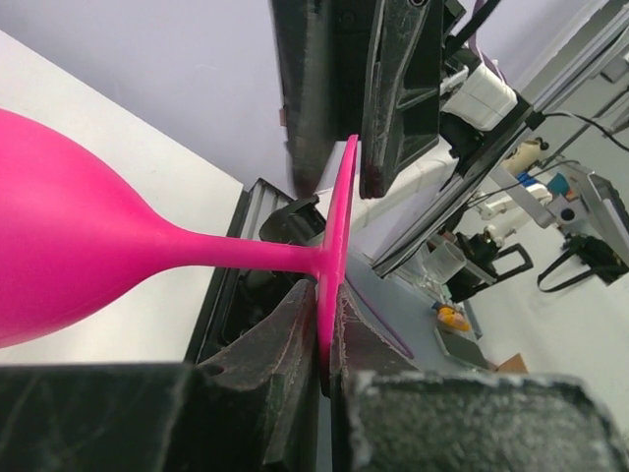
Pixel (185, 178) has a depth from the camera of 668 millimetres.
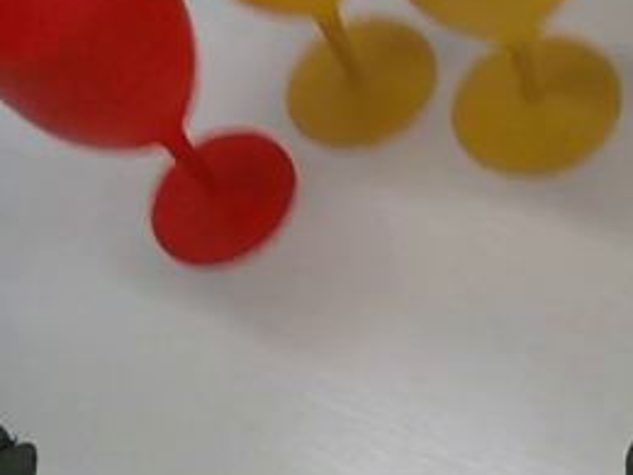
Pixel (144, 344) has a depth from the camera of 485 millimetres.
